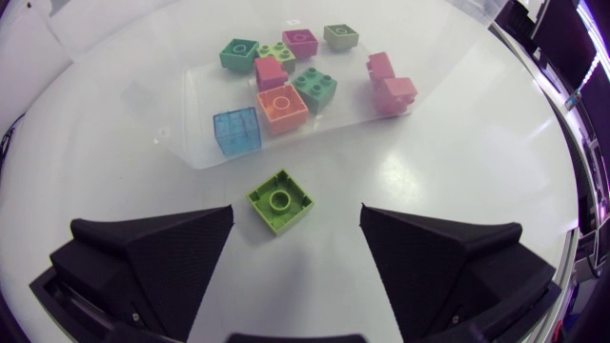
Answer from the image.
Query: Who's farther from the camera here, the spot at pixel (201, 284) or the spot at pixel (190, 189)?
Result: The spot at pixel (190, 189)
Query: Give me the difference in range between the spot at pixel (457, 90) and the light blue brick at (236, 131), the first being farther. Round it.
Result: About 0.09 meters
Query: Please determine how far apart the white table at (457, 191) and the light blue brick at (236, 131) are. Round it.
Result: About 0.20 meters
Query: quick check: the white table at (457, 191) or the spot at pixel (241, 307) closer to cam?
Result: The spot at pixel (241, 307)
